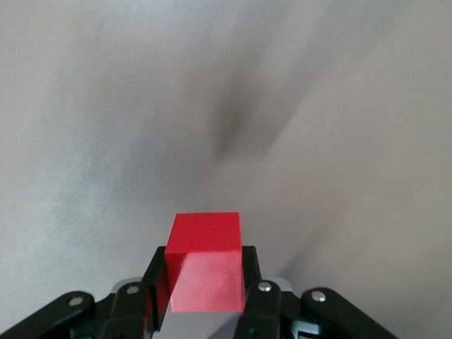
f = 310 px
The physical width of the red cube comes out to 3.4 centimetres.
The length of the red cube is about 4.8 centimetres.
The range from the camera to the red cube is 14.2 centimetres.
